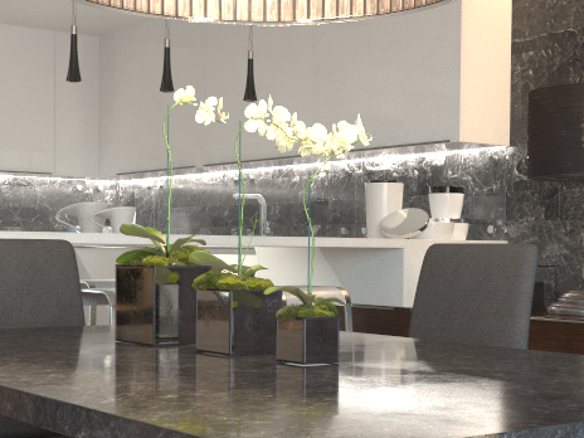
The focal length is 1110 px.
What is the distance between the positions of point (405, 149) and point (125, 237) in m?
1.98

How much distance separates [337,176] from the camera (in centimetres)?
652

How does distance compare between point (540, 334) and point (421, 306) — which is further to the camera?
point (540, 334)

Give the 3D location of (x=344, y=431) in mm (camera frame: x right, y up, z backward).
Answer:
(53, -214, -1107)

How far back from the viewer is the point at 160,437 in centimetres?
112

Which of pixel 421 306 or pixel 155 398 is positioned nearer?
pixel 155 398

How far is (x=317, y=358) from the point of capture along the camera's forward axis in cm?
176

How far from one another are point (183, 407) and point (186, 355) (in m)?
0.62

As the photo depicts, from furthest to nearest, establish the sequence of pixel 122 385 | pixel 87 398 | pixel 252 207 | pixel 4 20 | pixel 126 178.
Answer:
pixel 126 178 > pixel 4 20 > pixel 252 207 > pixel 122 385 > pixel 87 398

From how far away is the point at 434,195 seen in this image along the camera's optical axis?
5.57 m

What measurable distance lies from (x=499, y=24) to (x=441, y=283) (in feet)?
9.71

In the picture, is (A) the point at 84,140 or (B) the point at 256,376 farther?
(A) the point at 84,140

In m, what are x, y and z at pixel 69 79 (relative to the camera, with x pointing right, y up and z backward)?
(-0.94, 0.59, -4.75)

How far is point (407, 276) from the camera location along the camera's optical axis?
508cm

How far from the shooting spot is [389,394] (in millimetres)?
1397

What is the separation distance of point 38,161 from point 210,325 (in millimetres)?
6260

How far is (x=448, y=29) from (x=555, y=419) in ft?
14.3

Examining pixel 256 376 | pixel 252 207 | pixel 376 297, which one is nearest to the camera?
pixel 256 376

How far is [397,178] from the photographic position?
20.1ft

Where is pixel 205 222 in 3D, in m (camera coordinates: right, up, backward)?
(-0.59, -0.02, -7.64)

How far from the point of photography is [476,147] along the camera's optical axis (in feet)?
18.4

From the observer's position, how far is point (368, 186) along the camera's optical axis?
5.44m

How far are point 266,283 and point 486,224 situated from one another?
149 inches
